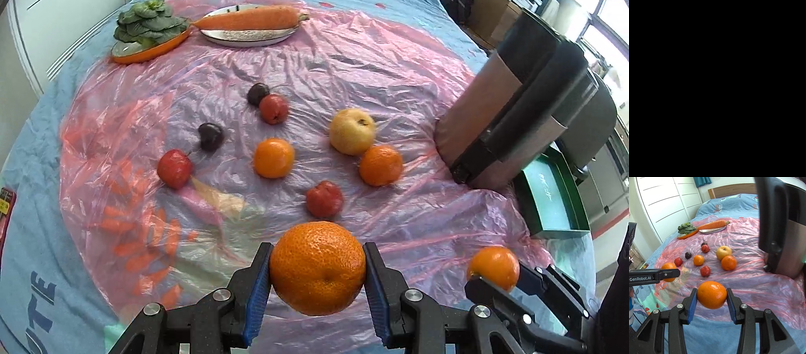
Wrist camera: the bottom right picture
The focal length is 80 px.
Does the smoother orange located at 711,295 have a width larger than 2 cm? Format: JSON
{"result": true}

